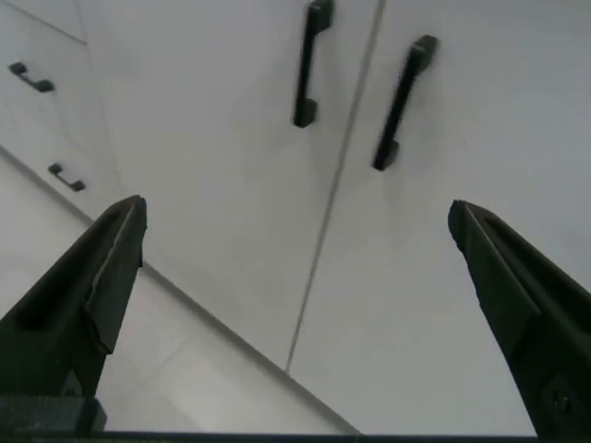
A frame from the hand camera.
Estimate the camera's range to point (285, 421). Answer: 703 mm.
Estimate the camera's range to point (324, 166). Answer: 367 mm.
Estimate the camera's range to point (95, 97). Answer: 552 mm.
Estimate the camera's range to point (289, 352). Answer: 615 mm.
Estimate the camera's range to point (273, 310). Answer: 572 mm.
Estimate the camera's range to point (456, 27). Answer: 245 mm.
